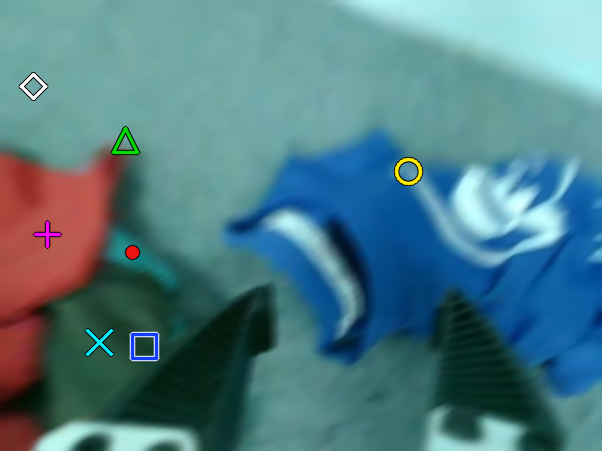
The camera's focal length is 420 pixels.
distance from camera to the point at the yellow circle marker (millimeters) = 244
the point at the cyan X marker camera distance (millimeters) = 170
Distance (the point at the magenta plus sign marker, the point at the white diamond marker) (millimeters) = 115
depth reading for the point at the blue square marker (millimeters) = 173
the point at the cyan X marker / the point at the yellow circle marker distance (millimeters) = 179
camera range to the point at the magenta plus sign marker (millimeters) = 211
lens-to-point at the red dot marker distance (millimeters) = 223
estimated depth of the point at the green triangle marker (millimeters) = 264
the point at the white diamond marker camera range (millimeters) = 266
